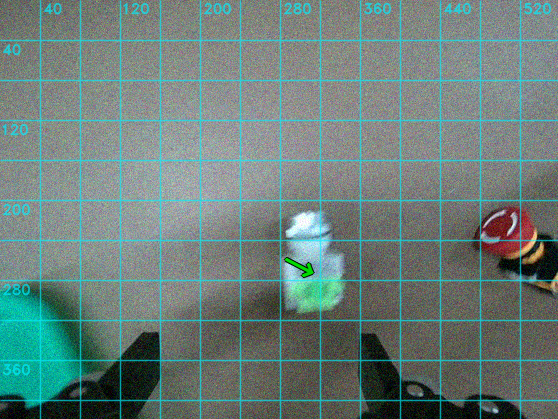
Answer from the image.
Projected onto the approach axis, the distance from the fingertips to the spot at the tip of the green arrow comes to 53 mm.
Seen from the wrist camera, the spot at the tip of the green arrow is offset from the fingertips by 29 mm right.
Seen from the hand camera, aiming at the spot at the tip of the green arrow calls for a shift up.
